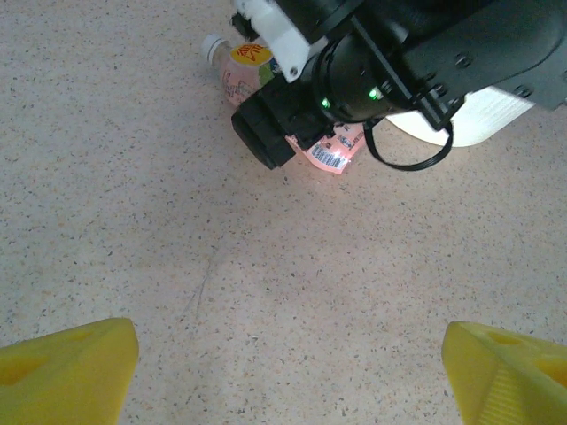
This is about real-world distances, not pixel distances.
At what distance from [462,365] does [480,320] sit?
0.32 m

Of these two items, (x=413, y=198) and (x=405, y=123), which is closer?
(x=413, y=198)

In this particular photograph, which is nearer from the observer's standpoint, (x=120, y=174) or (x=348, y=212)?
(x=120, y=174)

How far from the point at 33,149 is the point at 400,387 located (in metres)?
0.41

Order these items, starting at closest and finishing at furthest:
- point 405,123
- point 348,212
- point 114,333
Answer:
point 114,333 < point 348,212 < point 405,123

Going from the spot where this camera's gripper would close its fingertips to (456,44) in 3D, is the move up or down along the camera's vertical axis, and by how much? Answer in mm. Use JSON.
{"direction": "up", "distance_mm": 106}

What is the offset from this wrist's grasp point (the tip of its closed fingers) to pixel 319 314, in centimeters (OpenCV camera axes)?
(3.2, 6.1, 22.7)

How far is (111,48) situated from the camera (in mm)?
401

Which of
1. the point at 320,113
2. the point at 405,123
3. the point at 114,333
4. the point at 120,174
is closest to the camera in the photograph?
the point at 114,333

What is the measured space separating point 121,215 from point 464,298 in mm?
353

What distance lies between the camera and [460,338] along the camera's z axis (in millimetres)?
84

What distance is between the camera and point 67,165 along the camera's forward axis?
333 millimetres

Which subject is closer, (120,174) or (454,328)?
(454,328)

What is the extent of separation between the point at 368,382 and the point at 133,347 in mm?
266

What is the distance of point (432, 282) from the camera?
35.6 centimetres

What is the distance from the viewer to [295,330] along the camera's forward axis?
1.017 feet

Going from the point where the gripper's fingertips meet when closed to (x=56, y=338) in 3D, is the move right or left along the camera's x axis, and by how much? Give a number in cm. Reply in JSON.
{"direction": "left", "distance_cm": 5.2}

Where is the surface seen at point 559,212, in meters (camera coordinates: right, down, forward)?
(0.349, 0.001, 0.431)

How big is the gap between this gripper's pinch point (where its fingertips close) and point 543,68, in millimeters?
150

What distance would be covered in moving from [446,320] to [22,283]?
38.7cm

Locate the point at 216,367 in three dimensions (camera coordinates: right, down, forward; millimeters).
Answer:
(-56, 129, 286)

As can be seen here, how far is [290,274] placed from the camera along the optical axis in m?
0.33

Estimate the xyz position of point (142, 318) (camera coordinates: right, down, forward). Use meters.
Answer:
(-0.119, 0.090, 0.290)

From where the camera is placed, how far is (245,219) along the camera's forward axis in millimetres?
346

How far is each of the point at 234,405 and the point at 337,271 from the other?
150mm

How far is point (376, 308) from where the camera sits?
33.3 cm

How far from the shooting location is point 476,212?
405 mm
